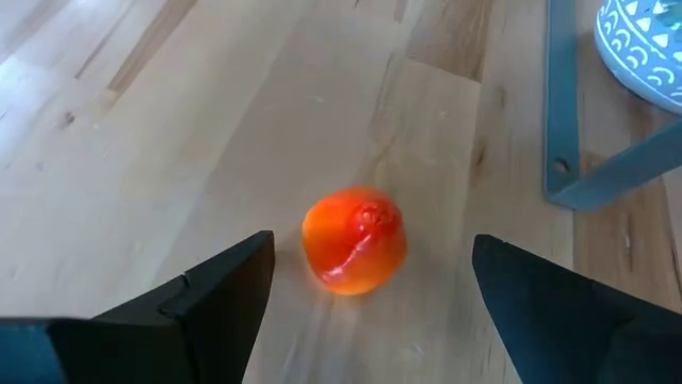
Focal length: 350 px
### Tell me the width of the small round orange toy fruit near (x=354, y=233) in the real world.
About 29 millimeters.

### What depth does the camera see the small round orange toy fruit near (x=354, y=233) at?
About 97 millimeters.

